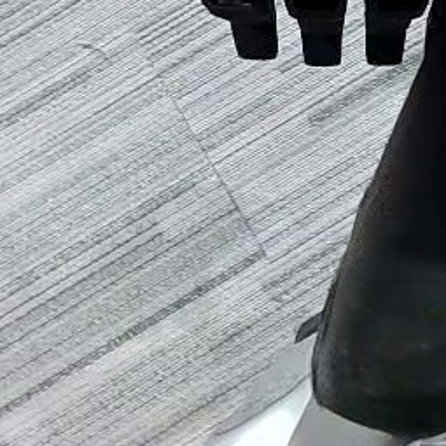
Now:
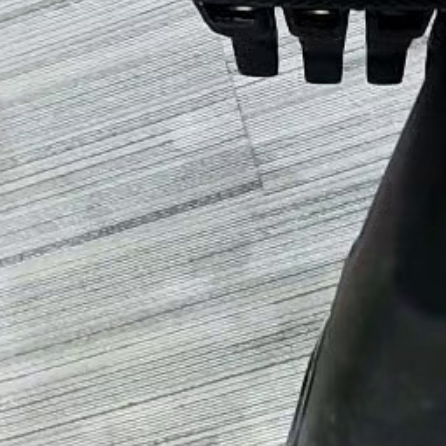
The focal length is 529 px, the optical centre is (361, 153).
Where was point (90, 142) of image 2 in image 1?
[74, 256]
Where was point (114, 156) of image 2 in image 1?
[104, 264]
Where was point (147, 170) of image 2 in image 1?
[143, 269]
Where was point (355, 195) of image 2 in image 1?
hidden
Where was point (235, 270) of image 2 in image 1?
[259, 346]
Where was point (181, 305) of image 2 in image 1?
[212, 397]
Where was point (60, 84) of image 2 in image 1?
[27, 205]
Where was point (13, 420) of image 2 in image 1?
out of view
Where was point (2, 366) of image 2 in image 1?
out of view
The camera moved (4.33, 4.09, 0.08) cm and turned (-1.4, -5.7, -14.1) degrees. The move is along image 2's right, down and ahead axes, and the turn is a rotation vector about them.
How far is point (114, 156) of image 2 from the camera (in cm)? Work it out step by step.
In image 1: (104, 264)
Lens distortion: small
Corrected for the turn = (104, 264) rotated by (1.4, 5.7, 14.1) degrees = (150, 190)
Parallax in x = 150 − 114 = 36 px
Pixels from centre = 150 − 361 = -211 px
Depth = (focal length × move right − pixels from centre × move ahead) ÷ parallax = (529 × 4.33 − (-211) × 0.08) ÷ 36 = (2290.57 − (-16.88)) ÷ 36 = 2307.45 ÷ 36 = 64.1 cm
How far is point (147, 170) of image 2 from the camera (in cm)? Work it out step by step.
In image 1: (143, 269)
Lens distortion: small
Corrected for the turn = (143, 269) rotated by (1.4, 5.7, 14.1) degrees = (184, 204)
Parallax in x = 184 − 147 = 37 px
Pixels from centre = 184 − 361 = -177 px
Depth = (focal length × move right − pixels from centre × move ahead) ÷ parallax = (529 × 4.33 − (-177) × 0.08) ÷ 37 = (2290.57 − (-14.16)) ÷ 37 = 2304.73 ÷ 37 = 62.3 cm
